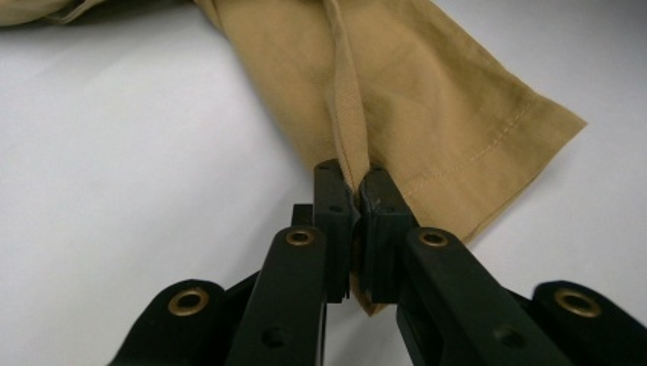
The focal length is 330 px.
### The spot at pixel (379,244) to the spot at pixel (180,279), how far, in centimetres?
7.3

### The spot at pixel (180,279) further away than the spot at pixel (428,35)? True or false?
false

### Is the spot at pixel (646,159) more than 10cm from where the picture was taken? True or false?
true

